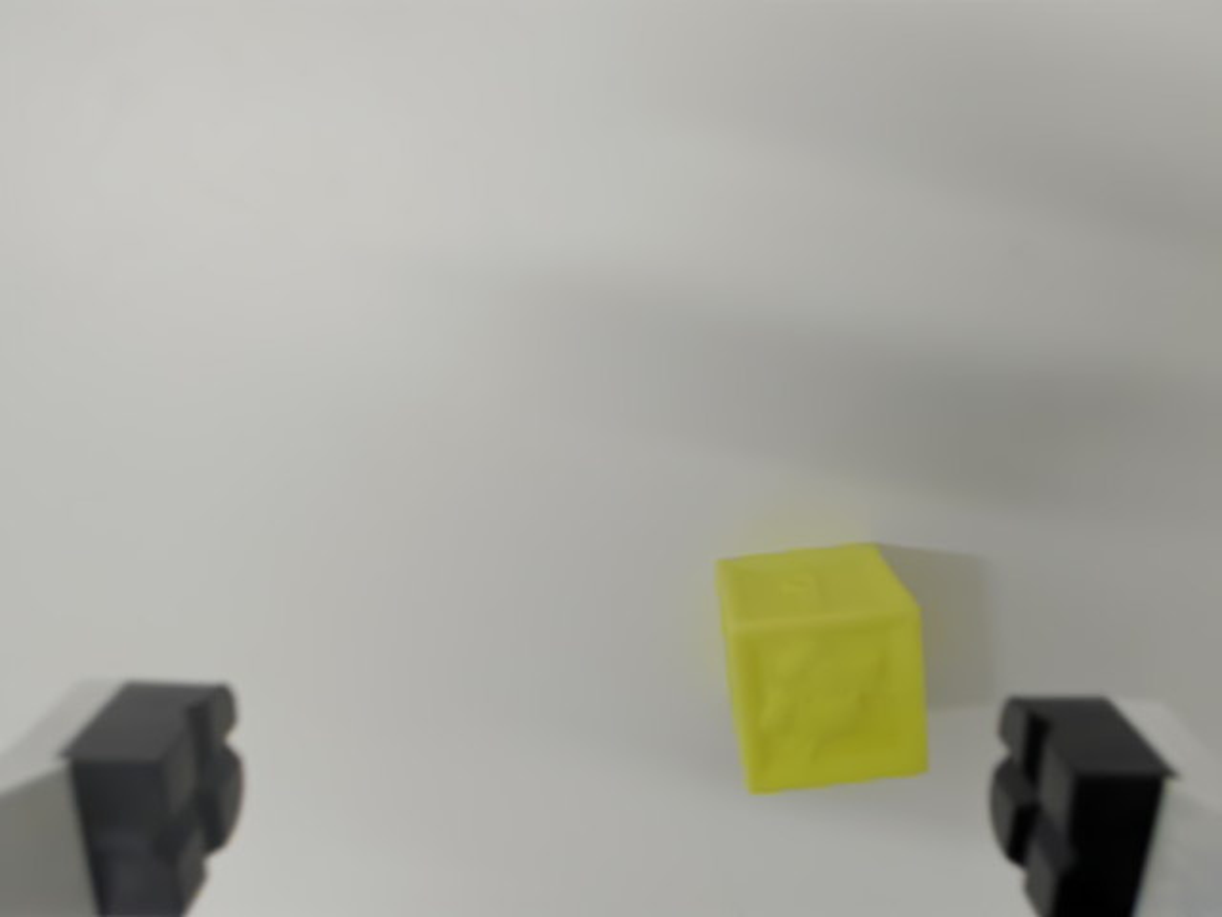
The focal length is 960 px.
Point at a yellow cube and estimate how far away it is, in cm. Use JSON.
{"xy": [821, 625], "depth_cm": 27.3}
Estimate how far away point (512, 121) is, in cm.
28.9
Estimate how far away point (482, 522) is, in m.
0.32
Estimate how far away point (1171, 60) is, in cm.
28.4
